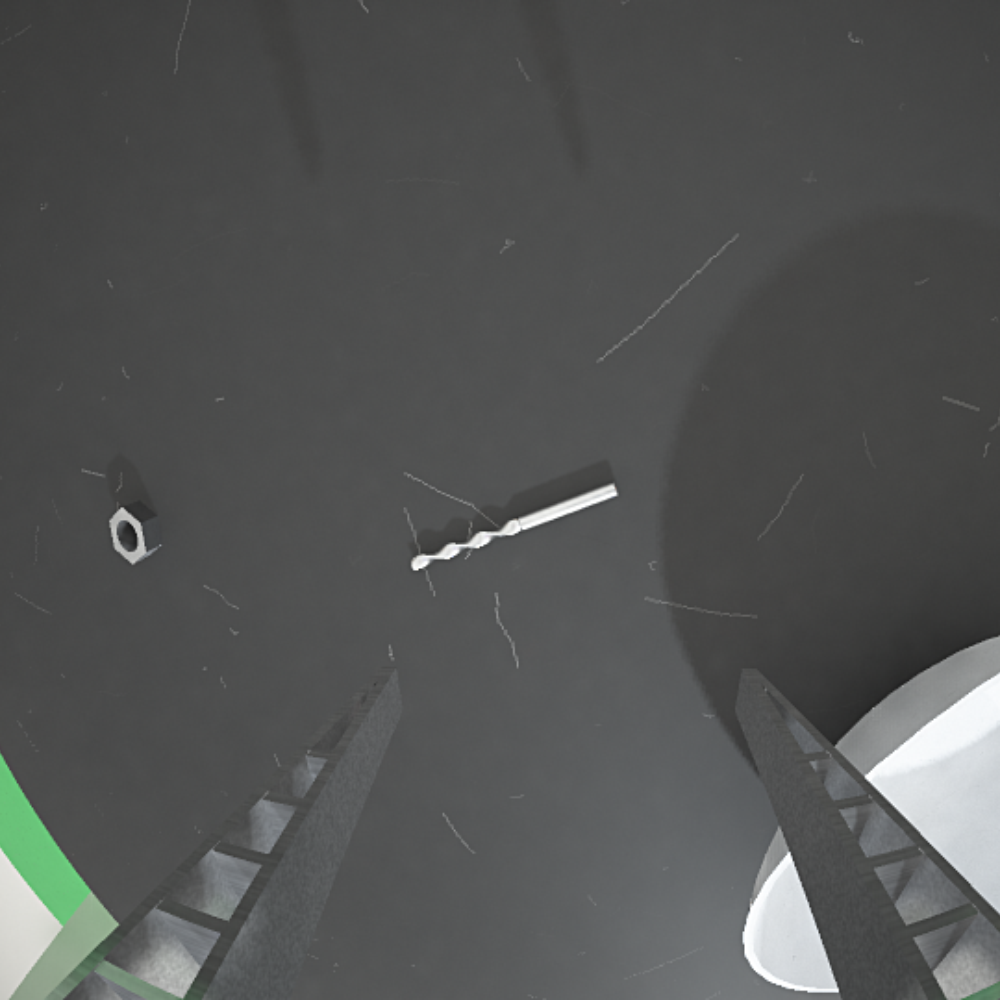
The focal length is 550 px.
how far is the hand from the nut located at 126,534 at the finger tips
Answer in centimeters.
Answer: 18.1 centimeters
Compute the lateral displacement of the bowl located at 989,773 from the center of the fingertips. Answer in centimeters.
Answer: 18.9 centimeters right
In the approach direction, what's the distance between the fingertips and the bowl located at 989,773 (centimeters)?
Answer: 5.2 centimeters
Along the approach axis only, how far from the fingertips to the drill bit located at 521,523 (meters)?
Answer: 0.059 meters
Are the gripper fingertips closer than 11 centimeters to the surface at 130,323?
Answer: nope
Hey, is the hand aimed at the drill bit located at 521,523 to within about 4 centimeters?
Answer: yep
